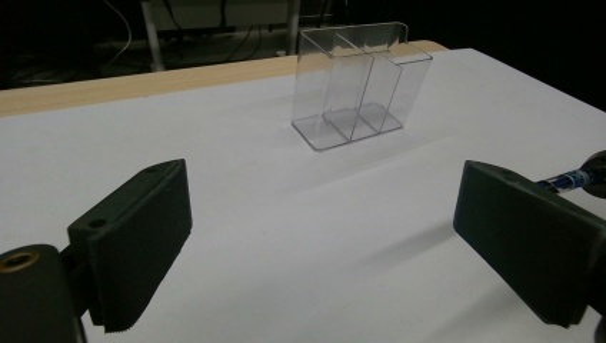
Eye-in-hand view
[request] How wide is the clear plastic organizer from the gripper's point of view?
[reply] 13.5 cm
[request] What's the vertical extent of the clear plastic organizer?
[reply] 10.1 cm
